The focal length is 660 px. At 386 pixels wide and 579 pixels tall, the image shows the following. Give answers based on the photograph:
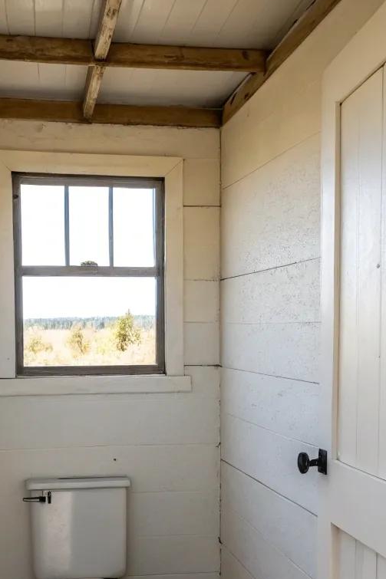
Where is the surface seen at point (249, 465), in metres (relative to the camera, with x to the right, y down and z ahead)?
(0.21, 0.66, 2.42)

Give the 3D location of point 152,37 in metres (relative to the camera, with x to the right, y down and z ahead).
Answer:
(-0.14, -0.81, 2.30)

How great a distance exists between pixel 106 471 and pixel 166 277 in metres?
0.85

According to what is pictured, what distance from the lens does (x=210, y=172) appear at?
290 cm

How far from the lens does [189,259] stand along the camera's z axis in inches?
112

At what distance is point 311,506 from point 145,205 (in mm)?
1523

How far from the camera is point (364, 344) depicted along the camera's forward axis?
57.7 inches

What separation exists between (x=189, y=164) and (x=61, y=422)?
1215mm

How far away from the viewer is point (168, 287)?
2.79m

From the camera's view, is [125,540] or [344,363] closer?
[344,363]

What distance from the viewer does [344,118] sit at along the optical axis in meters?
1.64

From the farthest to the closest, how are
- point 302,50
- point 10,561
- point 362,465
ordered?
point 10,561, point 302,50, point 362,465

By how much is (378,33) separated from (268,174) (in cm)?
88

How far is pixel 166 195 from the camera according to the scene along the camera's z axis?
2837mm

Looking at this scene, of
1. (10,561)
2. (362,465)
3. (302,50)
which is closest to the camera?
(362,465)

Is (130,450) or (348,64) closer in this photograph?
(348,64)

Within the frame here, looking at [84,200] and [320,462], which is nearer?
[320,462]

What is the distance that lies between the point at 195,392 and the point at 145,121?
1144 mm

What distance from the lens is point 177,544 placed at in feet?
8.87

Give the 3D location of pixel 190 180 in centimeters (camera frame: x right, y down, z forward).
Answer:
(-2, -45, 288)

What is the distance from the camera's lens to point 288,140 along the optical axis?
84.9 inches

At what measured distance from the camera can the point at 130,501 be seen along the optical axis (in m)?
2.67

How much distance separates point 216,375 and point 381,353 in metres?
1.48
